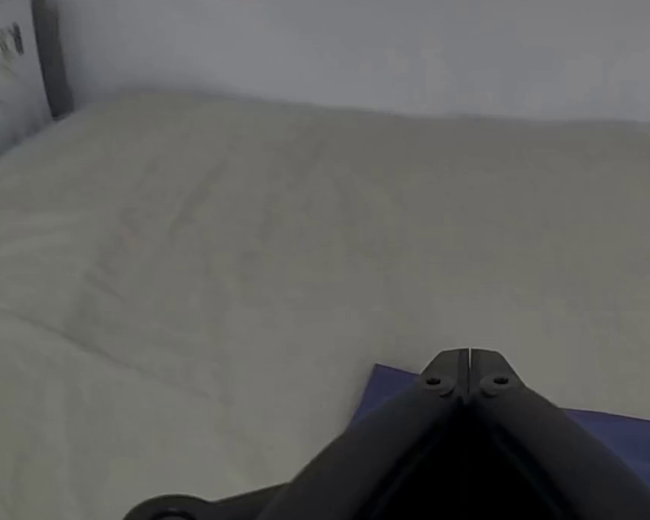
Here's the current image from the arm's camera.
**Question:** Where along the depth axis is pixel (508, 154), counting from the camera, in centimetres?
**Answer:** Estimated at 68.1 centimetres.

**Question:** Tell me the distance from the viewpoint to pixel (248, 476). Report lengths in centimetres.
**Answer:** Pixel (248, 476) sits about 32.0 centimetres away.

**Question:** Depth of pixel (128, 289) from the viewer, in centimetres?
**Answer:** Estimated at 47.8 centimetres.

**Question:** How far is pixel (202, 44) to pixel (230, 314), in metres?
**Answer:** It's about 0.763 metres.

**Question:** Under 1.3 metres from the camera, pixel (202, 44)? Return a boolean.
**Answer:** true

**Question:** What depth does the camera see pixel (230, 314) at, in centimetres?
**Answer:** It's about 44.8 centimetres away.

